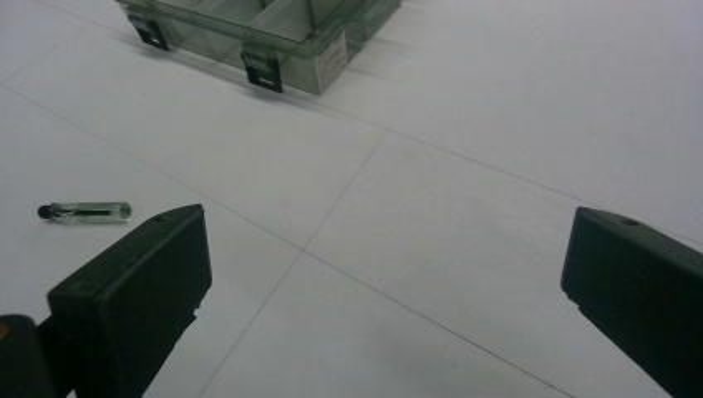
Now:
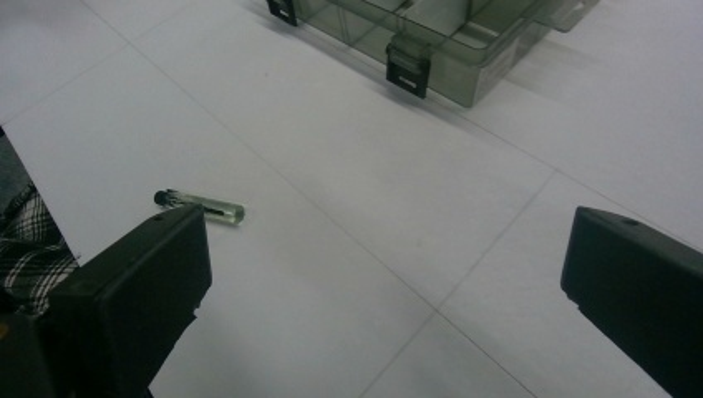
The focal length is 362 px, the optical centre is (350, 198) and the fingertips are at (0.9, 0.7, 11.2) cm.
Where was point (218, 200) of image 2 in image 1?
[103, 202]
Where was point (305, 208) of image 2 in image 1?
[187, 194]
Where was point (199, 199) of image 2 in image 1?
[84, 205]
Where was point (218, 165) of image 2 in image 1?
[101, 174]
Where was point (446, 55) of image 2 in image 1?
[291, 54]
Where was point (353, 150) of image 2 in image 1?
[227, 142]
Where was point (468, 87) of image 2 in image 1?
[312, 76]
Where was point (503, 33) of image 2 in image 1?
[325, 31]
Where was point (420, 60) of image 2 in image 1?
[267, 60]
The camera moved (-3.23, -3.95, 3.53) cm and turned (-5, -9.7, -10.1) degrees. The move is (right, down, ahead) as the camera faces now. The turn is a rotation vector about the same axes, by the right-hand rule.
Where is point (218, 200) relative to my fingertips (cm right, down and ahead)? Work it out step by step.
Match in image 1: (103, 202)
Lens distortion: small
Corrected for the turn = (103, 202) rotated by (5, 9.7, 10.1) degrees = (188, 137)
Disparity in y = 137 - 200 = -63 px
Pixels from centre = 137 - 198 = -61 px
Depth = (focal length * move down - pixels from centre * move ahead) / disparity = (362 * (-3.95) - (-61) * 3.53) / (-63) = (-1429.9 - (-215.33)) / (-63) = -1214.57 / (-63) = 19.3 cm
Right of the camera = (x - centre x) * depth / focal length = (218 - 350) * 19.3 / 362 = -7.0 cm
Down from the camera = (y - centre y) * depth / focal length = (200 - 198) * 19.3 / 362 = 0.1 cm
Offset = (right, down, depth) - fingertips = (-7.0, 0.1, 19.3) - (0.9, 0.7, 11.2) = (-7.9, -0.6, 8.1) cm
Would closing now pinch that exact spot? no
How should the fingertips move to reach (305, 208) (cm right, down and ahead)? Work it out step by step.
Match in image 1: (187, 194)
Lens distortion: small
Corrected for the turn = (187, 194) rotated by (5, 9.7, 10.1) degrees = (261, 142)
Disparity in y = 142 - 208 = -66 px
Pixels from centre = 142 - 198 = -56 px
Depth = (focal length * move down - pixels from centre * move ahead) / disparity = (362 * (-3.95) - (-56) * 3.53) / (-66) = (-1429.9 - (-197.68)) / (-66) = -1232.22 / (-66) = 18.7 cm
Right of the camera = (x - centre x) * depth / focal length = (305 - 350) * 18.7 / 362 = -2.3 cm
Down from the camera = (y - centre y) * depth / focal length = (208 - 198) * 18.7 / 362 = 0.5 cm
Offset = (right, down, depth) - fingertips = (-2.3, 0.5, 18.7) - (0.9, 0.7, 11.2) = (-3.2, -0.2, 7.5) cm
Would closing now pinch that exact spot? no
